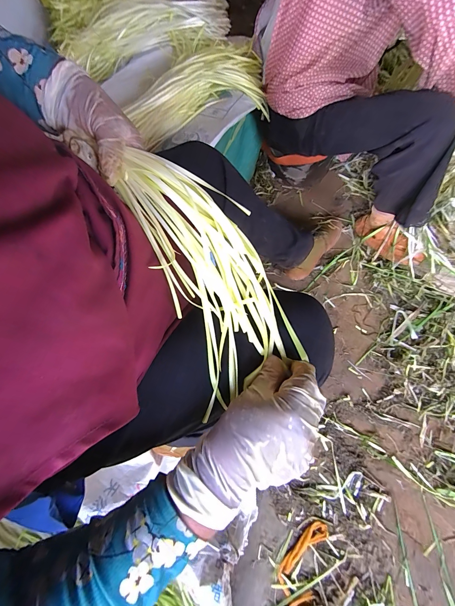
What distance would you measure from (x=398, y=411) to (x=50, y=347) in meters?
0.756

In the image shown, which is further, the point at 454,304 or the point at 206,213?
the point at 454,304

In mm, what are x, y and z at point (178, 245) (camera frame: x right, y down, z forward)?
(-53, -62, 281)

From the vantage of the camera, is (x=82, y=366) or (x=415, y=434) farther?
(x=415, y=434)

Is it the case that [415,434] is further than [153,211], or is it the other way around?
[415,434]

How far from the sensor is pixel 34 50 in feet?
0.809

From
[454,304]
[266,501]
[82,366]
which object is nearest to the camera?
[82,366]

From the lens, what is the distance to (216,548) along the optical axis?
1.697 feet

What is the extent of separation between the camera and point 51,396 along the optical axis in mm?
157

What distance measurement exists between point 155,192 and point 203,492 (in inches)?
11.12

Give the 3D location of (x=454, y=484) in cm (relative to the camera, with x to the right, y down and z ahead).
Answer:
(49.2, 39.4, 60.9)

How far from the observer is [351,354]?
712 millimetres

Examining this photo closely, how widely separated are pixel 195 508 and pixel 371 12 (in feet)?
2.650

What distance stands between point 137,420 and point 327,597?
581 mm

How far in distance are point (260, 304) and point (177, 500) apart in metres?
0.191

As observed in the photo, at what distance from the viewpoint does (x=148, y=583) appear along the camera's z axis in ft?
0.665

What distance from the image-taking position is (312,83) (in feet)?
1.882

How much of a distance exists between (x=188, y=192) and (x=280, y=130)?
1.905 feet

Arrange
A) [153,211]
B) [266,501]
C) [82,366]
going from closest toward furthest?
[82,366]
[153,211]
[266,501]

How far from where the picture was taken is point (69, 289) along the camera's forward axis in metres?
0.173

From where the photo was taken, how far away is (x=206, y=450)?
233 mm

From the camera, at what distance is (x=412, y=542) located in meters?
0.578

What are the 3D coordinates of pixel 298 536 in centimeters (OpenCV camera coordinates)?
(14.4, 48.0, 57.1)
